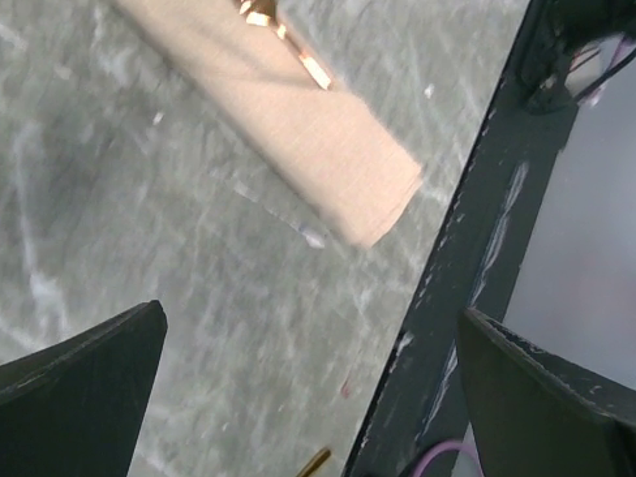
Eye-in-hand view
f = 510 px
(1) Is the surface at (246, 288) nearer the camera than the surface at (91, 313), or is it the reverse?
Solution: The surface at (91, 313)
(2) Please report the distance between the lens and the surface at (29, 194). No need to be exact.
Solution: 0.28 m
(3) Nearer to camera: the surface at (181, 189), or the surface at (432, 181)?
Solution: The surface at (181, 189)
